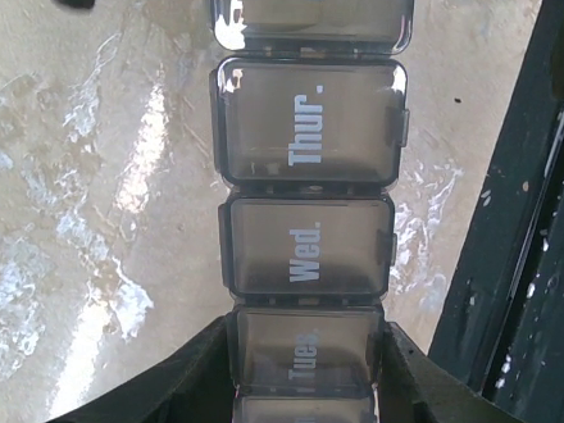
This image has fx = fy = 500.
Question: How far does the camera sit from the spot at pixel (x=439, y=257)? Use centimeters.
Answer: 23.7 cm

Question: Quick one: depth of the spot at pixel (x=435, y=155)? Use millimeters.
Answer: 237 mm

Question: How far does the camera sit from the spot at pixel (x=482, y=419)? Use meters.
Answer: 0.072 m

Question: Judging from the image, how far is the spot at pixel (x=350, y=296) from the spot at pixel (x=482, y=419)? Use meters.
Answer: 0.049 m

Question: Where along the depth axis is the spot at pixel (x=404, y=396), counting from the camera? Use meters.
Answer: 0.092 m

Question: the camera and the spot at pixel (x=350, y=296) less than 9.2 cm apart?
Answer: No

